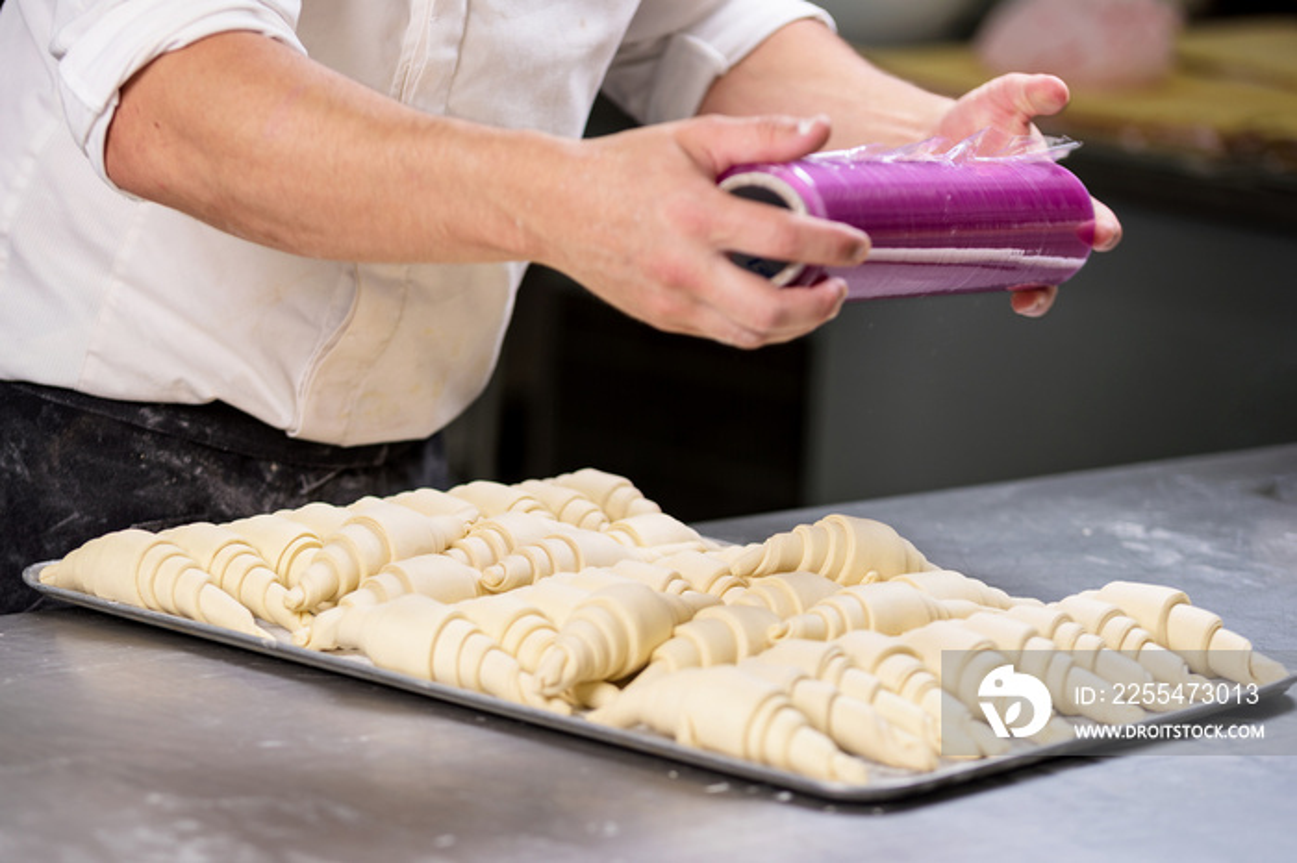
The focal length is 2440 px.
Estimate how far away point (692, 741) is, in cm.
125.1
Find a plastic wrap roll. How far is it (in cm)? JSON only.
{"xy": [931, 217], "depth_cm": 140.9}
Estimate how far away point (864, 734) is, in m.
1.238
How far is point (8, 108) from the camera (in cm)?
171.3
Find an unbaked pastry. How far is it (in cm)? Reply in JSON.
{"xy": [732, 721], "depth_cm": 123.3}
